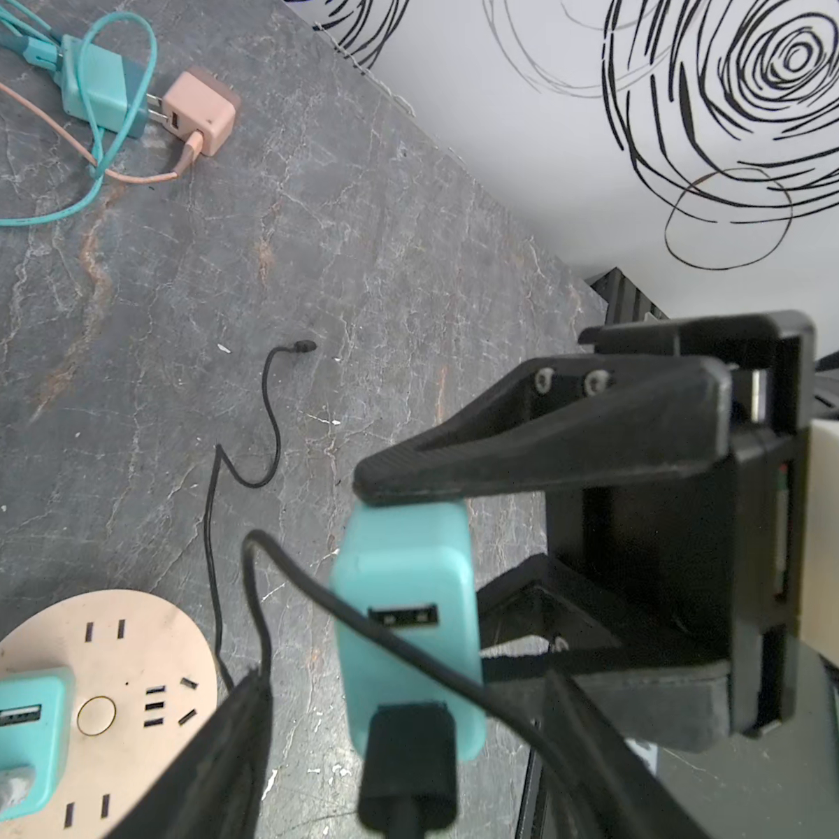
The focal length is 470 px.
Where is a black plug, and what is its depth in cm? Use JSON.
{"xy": [410, 784], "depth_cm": 7.2}
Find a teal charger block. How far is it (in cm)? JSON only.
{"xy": [23, 706], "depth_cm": 16.4}
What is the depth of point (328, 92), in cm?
44.7
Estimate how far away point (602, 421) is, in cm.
9.6
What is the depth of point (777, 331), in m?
0.10
